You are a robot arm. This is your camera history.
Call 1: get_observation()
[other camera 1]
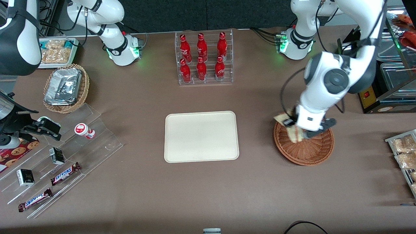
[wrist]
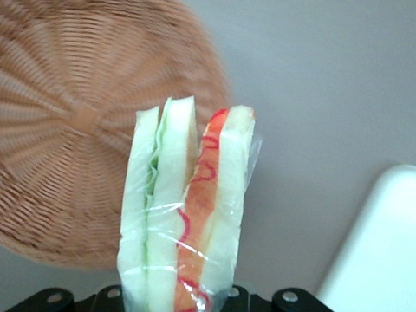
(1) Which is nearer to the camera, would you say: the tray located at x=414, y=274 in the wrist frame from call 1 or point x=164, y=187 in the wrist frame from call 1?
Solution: Point x=164, y=187 in the wrist frame from call 1
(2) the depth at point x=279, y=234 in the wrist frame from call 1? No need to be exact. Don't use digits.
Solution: Thirty-nine centimetres
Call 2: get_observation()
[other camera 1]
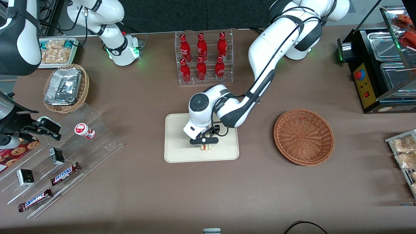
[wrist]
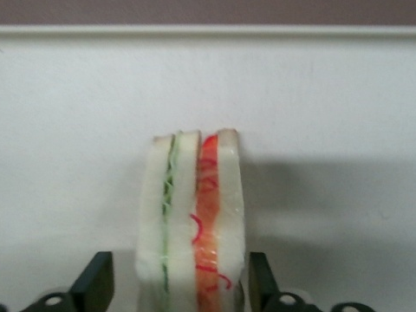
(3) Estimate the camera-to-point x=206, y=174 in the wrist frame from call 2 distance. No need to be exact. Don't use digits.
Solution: Sixteen centimetres
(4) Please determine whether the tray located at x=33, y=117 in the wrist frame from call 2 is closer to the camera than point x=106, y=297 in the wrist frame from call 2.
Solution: Nope
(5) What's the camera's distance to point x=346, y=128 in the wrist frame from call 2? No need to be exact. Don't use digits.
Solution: Twenty centimetres
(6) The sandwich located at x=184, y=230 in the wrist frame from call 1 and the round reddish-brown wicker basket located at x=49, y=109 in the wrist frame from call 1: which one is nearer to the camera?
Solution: The sandwich
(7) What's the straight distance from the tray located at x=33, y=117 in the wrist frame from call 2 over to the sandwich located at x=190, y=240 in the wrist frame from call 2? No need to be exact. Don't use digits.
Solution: Twelve centimetres
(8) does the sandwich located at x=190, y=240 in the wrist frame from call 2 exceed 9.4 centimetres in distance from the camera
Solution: Yep
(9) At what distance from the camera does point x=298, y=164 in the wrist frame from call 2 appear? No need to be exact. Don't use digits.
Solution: Twenty centimetres
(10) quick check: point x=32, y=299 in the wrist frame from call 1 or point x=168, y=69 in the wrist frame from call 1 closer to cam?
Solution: Point x=32, y=299 in the wrist frame from call 1
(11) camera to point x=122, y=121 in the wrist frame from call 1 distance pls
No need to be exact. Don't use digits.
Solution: Thirty-five centimetres
